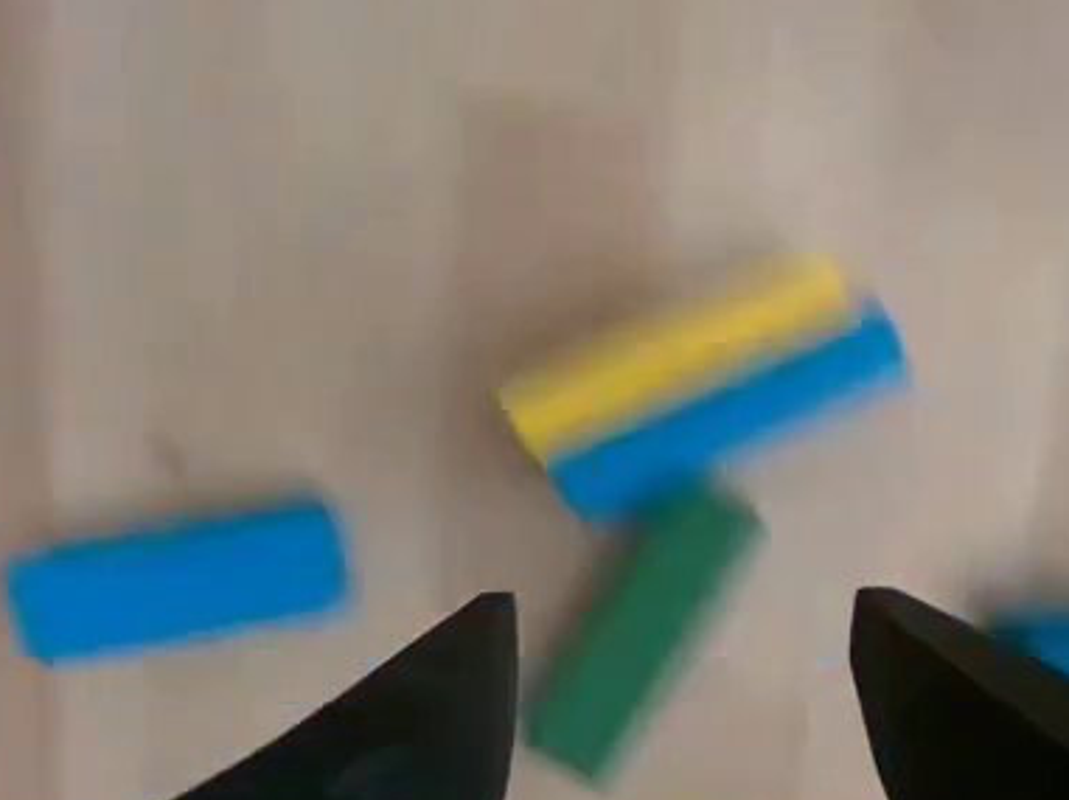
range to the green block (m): 0.20
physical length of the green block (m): 0.07
